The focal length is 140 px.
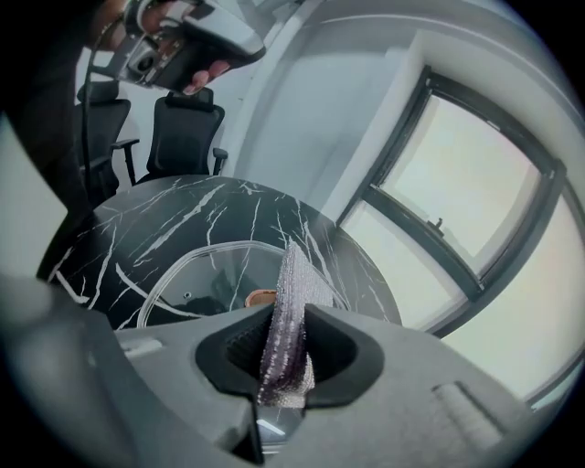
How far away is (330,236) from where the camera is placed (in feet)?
1.524

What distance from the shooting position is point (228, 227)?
0.285 meters

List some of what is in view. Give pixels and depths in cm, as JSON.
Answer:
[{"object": "cloth", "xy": [287, 305], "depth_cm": 9.6}]

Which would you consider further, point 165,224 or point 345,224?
point 345,224

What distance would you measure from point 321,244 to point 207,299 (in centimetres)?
31.4

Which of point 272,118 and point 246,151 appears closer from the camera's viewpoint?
point 272,118

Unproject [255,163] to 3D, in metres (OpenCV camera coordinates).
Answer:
(-0.284, -0.522, 0.928)

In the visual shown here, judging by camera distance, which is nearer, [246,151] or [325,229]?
[325,229]

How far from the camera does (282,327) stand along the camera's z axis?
83mm

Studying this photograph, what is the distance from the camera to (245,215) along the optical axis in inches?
13.78

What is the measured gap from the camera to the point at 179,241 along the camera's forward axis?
0.652 feet

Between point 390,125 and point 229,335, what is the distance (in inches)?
34.40

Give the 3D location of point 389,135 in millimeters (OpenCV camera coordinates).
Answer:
(494, -507, 533)

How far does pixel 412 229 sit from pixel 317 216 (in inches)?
20.40

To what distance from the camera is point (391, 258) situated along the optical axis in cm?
71.1

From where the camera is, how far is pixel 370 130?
42.4 cm

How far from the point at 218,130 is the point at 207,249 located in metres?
1.097

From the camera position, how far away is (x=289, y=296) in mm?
101
